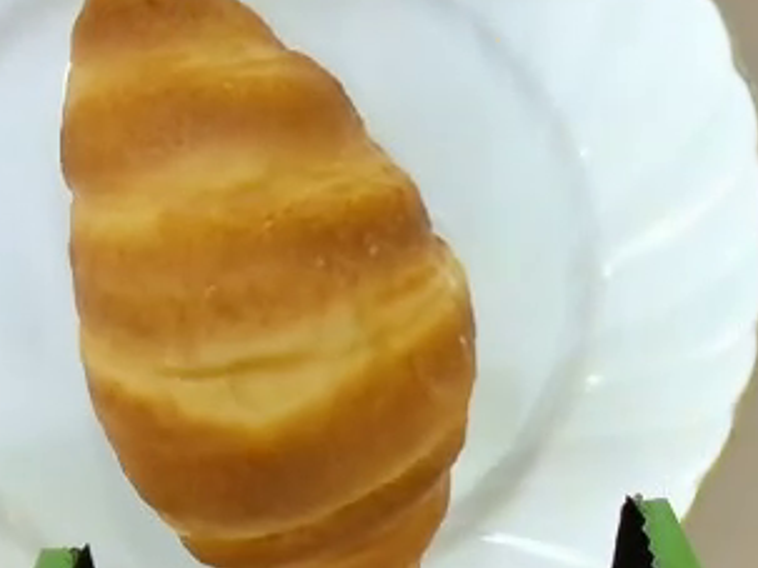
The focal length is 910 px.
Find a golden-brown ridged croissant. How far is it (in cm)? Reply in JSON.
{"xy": [276, 321], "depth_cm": 13.8}
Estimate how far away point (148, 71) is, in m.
0.140
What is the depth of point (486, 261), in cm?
17.9
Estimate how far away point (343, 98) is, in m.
0.153
